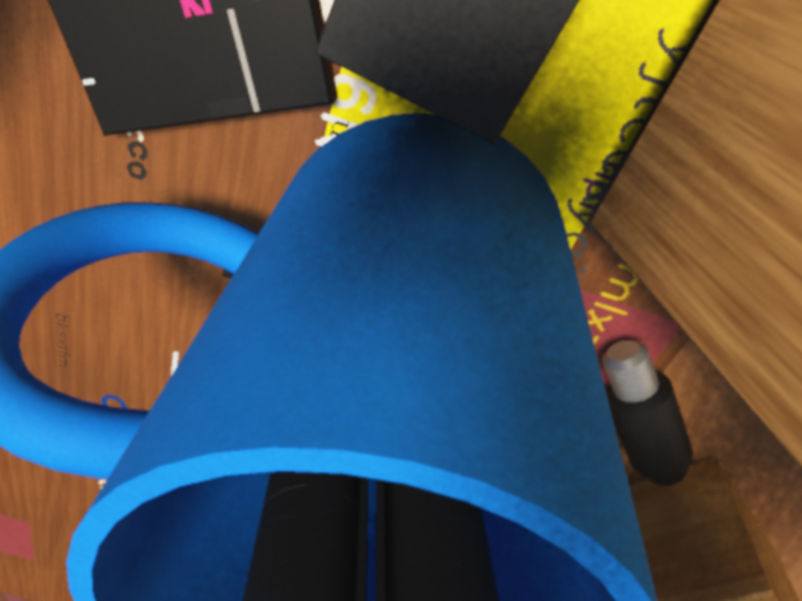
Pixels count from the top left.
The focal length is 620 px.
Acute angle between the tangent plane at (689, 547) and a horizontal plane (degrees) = 90
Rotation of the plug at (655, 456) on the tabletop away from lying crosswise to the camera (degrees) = 64
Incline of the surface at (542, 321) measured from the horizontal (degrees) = 90
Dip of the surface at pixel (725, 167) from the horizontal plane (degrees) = 70
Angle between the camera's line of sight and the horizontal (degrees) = 57
